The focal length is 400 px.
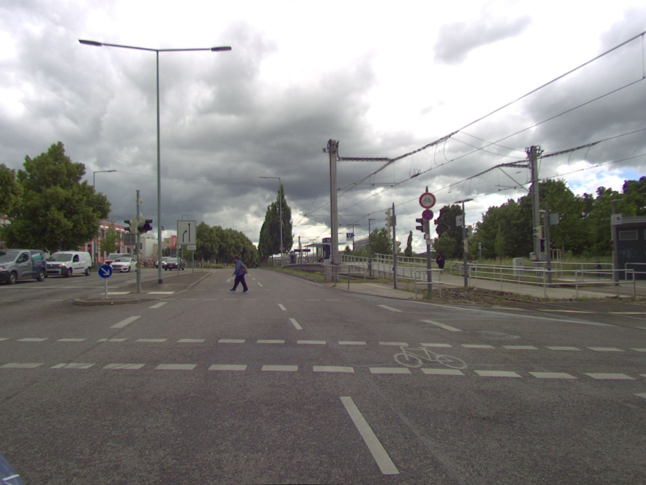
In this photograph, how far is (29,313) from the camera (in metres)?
9.96

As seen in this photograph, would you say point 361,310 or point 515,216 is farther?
point 515,216

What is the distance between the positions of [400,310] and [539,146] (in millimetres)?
21036

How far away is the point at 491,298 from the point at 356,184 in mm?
10833

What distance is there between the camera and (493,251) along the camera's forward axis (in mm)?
52115

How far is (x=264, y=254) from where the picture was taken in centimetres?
7257

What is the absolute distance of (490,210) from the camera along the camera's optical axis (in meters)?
53.3

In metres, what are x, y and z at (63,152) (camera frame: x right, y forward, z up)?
(-26.16, 38.98, 8.77)

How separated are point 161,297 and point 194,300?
5.11 ft

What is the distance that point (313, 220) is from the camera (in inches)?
2068

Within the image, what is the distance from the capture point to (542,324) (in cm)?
932

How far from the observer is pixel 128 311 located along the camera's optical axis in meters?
11.6

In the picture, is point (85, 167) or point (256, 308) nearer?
point (256, 308)

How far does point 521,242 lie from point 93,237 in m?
50.5

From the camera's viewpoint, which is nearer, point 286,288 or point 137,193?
point 137,193

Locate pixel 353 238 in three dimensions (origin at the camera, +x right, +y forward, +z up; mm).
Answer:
(3367, 45550, 429)

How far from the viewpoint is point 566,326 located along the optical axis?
9.02 meters

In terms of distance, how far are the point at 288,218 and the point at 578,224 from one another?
31179 mm

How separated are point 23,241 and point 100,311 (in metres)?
32.6

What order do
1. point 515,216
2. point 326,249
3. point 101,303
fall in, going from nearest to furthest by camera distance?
point 101,303
point 515,216
point 326,249

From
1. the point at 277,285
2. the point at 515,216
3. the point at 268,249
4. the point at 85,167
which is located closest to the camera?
the point at 277,285

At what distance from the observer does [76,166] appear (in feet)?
130

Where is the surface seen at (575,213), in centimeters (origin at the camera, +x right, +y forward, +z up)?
(2150, 3589, 240)
